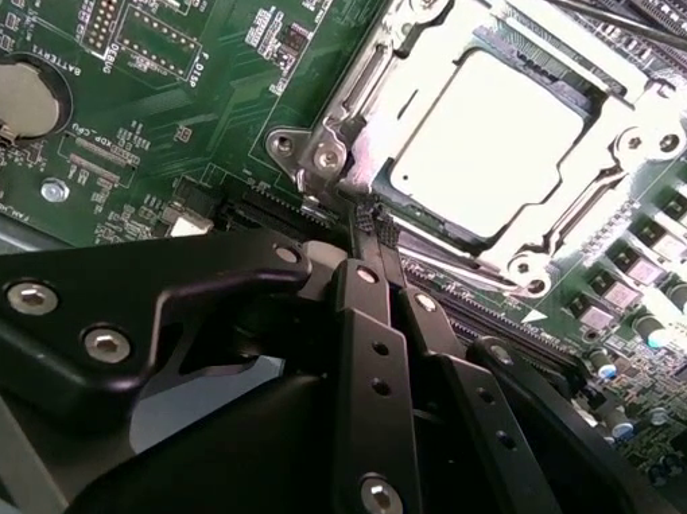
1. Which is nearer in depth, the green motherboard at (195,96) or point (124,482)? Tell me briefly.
Going with point (124,482).
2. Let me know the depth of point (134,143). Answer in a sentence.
It's roughly 5.9 in from the lens.
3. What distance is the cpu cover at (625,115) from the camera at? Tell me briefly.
Somewhere near 5.7 in.
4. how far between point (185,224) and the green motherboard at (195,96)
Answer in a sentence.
I'd say 1.4 in.
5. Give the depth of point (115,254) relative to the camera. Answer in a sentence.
It's roughly 3.5 in from the lens.
